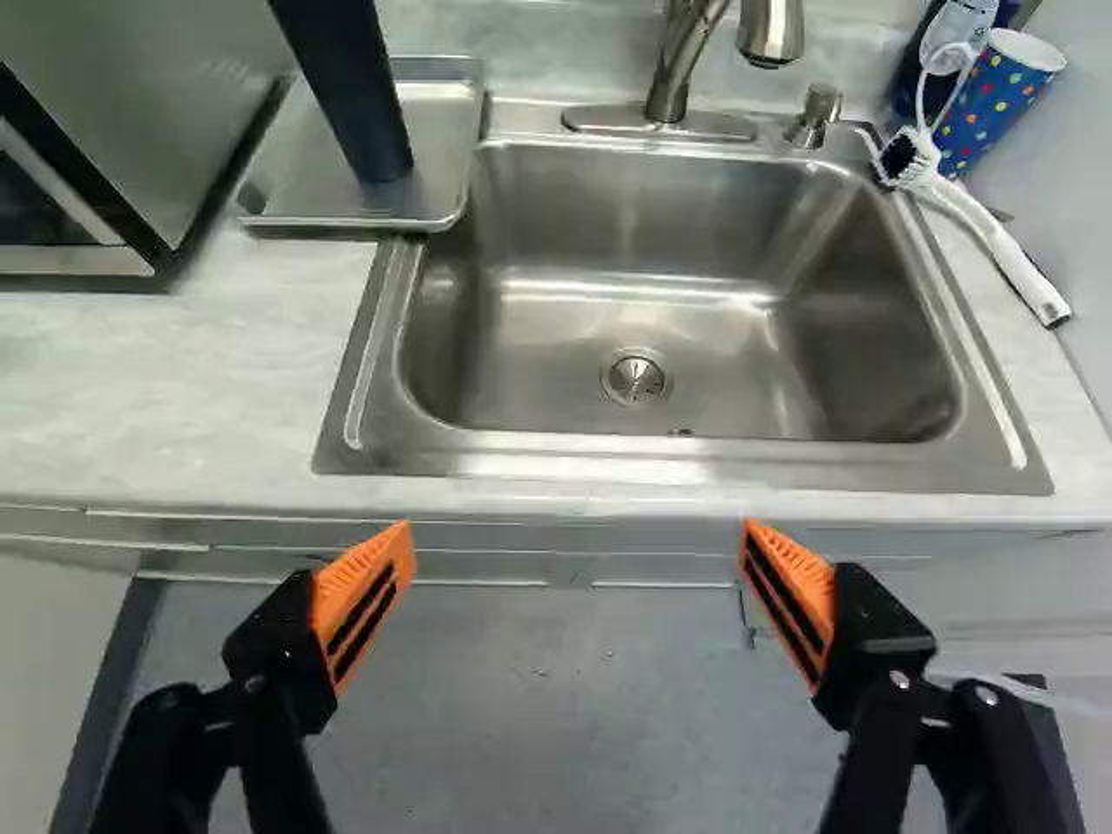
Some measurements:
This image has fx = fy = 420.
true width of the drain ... 4.2 inches
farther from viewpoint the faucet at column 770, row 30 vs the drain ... The drain
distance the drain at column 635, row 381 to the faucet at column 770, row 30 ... 15.8 inches
